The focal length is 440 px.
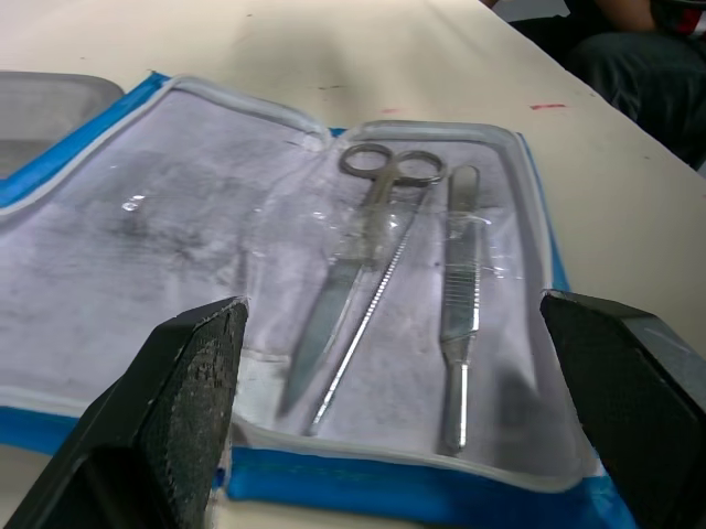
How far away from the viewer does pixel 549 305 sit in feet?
0.31

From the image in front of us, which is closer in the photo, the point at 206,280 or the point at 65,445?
the point at 65,445

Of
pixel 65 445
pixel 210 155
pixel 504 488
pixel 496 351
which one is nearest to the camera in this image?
pixel 65 445

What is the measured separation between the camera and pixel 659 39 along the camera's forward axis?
0.84 metres

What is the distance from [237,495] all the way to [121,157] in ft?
0.43

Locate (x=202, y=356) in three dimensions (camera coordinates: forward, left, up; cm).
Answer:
(7.4, 2.6, -1.6)

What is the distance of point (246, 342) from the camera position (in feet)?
0.37

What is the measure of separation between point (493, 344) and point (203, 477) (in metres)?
0.08

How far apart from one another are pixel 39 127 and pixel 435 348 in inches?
9.09

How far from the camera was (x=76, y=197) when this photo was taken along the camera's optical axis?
0.14m

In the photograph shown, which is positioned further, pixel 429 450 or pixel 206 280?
pixel 206 280

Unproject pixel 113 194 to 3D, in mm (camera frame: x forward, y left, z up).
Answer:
(145, 82, 24)

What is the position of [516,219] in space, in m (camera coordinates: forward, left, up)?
(0.151, -0.057, 0.015)

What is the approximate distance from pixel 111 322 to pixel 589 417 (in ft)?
0.37

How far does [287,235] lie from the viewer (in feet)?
0.47

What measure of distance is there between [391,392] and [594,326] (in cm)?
4.7

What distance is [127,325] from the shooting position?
11.1 centimetres

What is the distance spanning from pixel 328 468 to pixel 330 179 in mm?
113

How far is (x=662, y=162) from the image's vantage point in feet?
0.63

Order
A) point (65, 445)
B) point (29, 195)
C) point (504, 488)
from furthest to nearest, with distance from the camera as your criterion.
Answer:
point (29, 195) → point (504, 488) → point (65, 445)

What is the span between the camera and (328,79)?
0.27 m

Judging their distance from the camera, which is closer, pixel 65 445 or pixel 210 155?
pixel 65 445

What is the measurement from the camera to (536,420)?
97mm
